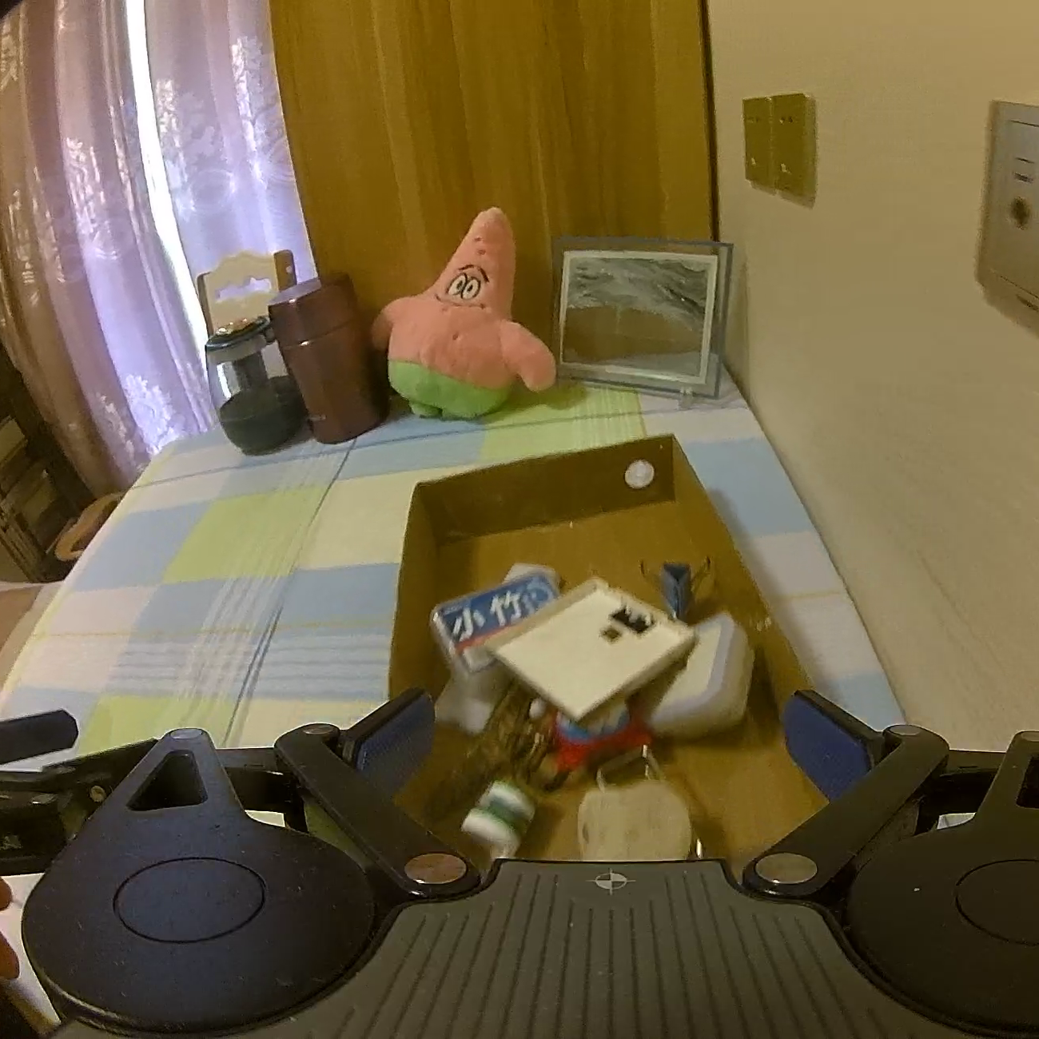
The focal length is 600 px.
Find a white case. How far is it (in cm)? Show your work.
Position in the image: (712, 680)
Edge pixels: (684, 737), (742, 627)
Apparent size = sqrt((742 - 684)^2 + (737 - 627)^2) = 124 px
Physical size ≈ 6.7 cm
Distance from the camera = focal length * physical size / apparent size = 600 * 6.7 / 124 = 32.4 cm
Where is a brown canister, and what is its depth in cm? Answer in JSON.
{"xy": [328, 368], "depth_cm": 61.4}
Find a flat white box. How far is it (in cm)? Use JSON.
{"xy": [600, 650], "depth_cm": 32.9}
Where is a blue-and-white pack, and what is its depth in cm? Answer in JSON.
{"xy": [492, 620], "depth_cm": 35.6}
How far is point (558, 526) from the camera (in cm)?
49.2
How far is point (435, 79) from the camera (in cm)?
49.2
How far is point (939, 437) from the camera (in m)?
0.27
